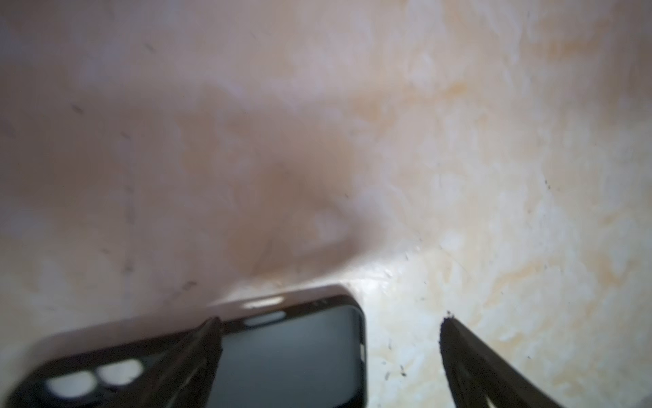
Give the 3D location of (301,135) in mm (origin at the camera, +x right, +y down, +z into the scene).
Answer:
(-14, -31, 113)

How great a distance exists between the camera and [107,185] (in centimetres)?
9.5

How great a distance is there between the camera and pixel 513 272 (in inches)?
6.44

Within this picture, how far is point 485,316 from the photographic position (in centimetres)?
16.2

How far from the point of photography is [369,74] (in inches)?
4.65

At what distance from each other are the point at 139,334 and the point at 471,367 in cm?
13.8

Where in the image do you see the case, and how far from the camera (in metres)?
(289, 353), 0.124 metres

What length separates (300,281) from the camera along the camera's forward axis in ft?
0.40

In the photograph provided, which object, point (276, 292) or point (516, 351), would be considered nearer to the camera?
point (276, 292)

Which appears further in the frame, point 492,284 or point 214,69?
point 492,284

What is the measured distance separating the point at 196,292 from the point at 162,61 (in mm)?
96

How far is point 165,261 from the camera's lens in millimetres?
104

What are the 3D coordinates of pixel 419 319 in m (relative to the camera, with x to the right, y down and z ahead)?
(0.057, 0.070, 0.147)

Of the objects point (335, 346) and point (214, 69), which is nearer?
point (214, 69)

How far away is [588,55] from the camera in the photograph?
0.16 metres

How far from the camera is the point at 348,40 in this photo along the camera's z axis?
0.11m

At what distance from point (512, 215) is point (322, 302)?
0.14 m

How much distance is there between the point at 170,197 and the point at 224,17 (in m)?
0.08
